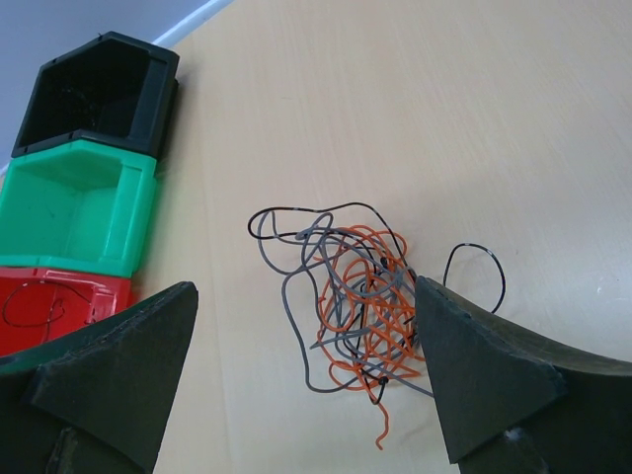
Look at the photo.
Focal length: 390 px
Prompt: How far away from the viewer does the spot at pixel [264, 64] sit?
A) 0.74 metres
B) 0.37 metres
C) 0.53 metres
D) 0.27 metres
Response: B

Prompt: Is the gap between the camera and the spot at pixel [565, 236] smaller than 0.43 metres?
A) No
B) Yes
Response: B

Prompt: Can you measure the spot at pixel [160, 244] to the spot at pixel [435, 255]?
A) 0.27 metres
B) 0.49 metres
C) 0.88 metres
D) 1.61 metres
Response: A

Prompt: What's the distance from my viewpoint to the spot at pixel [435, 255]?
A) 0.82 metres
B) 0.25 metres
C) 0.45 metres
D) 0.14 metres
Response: B

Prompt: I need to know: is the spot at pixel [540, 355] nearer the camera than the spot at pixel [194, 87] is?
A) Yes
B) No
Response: A

